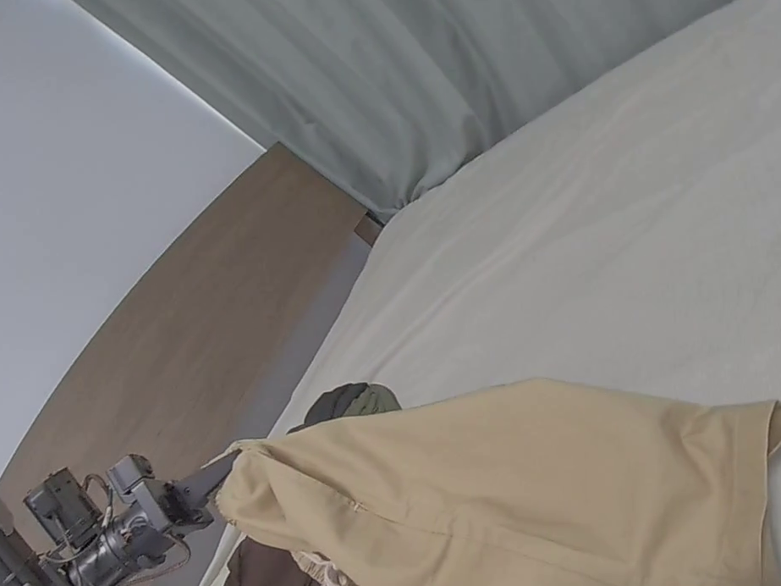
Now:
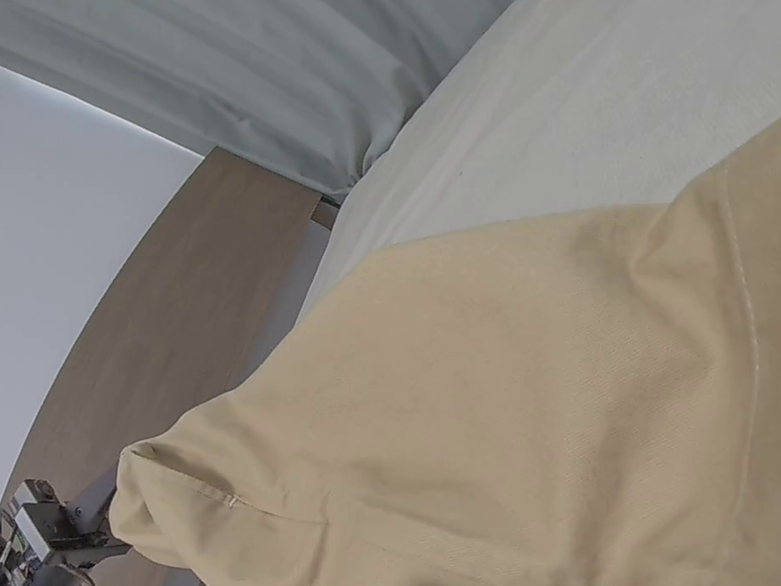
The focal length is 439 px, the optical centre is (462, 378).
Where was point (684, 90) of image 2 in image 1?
[728, 285]
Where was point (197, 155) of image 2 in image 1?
[259, 146]
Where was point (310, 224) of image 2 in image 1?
[353, 236]
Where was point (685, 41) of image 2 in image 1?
[738, 238]
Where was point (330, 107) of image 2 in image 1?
[396, 133]
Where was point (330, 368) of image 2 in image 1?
[483, 441]
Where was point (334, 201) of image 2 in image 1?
[378, 218]
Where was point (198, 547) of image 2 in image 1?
[336, 538]
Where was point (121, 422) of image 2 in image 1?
[152, 389]
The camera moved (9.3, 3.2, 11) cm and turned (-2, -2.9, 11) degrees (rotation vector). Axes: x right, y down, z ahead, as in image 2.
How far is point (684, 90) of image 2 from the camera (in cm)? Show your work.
In image 1: (728, 285)
Lens distortion: too large to triangulate
Depth by eye ≈ 20.6 cm
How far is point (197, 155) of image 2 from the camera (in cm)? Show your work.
In image 1: (259, 146)
Lens distortion: too large to triangulate
Depth by eye ≈ 121.0 cm
